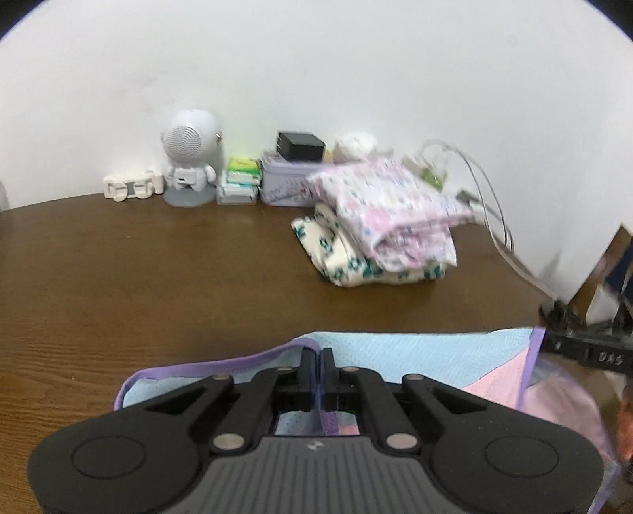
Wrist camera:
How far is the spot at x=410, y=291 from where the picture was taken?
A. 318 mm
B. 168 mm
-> A
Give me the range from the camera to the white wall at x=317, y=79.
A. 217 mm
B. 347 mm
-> B
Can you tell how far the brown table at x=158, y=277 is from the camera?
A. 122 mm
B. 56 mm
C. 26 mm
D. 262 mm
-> D
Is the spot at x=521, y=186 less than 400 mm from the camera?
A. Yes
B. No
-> B
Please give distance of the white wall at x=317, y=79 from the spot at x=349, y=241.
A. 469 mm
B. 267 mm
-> B
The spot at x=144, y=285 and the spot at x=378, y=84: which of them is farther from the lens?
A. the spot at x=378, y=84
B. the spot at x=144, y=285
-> A
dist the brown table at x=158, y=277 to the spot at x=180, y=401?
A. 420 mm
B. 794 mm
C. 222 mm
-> C
